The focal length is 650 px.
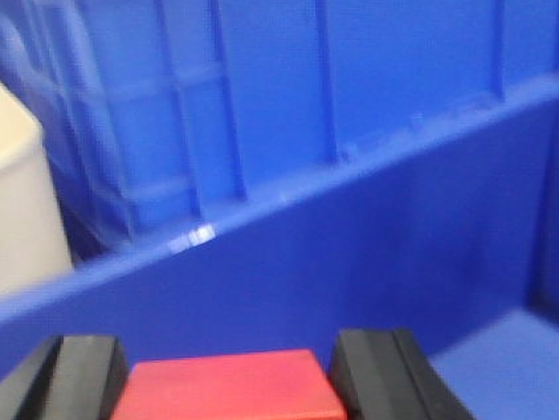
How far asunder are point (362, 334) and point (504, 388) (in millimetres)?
363

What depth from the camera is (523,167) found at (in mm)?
460

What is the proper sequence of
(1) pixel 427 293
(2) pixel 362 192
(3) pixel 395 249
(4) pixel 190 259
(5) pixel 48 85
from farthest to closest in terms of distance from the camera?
(1) pixel 427 293 > (3) pixel 395 249 > (2) pixel 362 192 > (5) pixel 48 85 > (4) pixel 190 259

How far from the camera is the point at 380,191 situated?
15.60 inches

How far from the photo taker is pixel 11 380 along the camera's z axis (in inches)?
3.76

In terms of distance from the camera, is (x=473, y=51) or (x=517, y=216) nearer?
(x=473, y=51)

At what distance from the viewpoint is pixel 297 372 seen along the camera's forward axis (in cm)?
11.3

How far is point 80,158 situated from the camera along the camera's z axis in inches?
14.33

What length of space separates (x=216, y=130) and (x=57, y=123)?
0.10 meters

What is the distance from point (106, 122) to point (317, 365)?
0.779ft

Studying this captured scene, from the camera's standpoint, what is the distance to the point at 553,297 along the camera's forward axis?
1.668 feet

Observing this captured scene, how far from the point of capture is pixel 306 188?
37.1 cm

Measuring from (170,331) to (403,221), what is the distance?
16.3 centimetres

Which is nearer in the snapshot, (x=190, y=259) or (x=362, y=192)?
(x=190, y=259)

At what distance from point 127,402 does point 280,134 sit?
285mm

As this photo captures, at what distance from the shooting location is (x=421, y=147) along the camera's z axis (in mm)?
405

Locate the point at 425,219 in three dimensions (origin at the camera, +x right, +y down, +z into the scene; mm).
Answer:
(93, 6, 425)

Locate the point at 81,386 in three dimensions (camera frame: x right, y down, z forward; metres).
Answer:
(-0.031, 0.028, 0.100)

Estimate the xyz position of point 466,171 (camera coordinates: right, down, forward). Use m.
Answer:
(0.120, -0.025, 0.431)

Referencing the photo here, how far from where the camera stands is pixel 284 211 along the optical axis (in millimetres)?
361

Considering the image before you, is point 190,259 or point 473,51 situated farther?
point 473,51

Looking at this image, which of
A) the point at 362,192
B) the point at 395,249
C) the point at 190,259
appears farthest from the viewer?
the point at 395,249

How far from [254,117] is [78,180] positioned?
0.11 m
